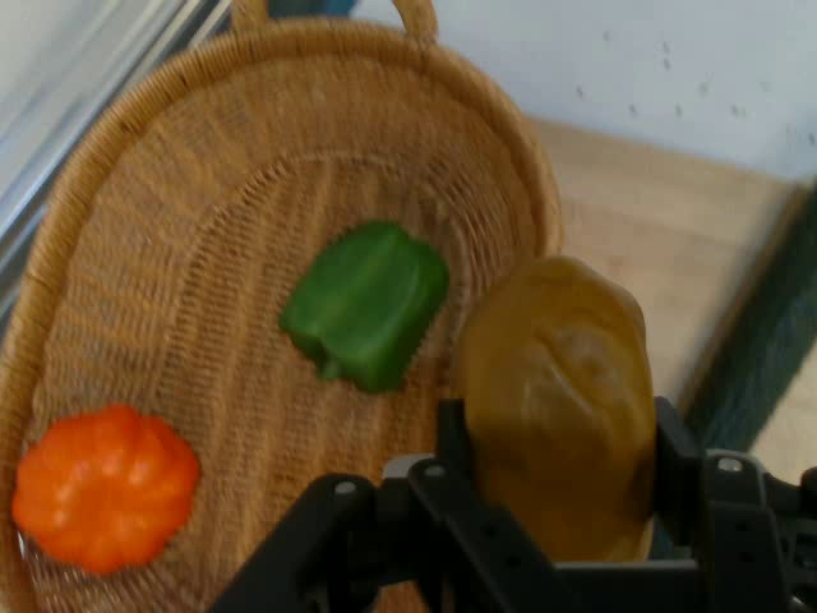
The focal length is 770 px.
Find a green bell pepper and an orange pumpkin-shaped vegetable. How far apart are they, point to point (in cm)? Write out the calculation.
Green bell pepper: at (368, 303), depth ≈ 36.8 cm
Orange pumpkin-shaped vegetable: at (102, 483), depth ≈ 36.0 cm
Offset across the image ≈ 14.8 cm
Depth offset = 36.8 − 36.0 = 0.8 cm
Distance = √(offset across the image² + depth offset²) = √(14.8² + 0.8²) = 14.8 cm
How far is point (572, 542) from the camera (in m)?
0.16
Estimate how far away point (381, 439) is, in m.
0.41
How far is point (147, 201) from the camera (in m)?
0.45
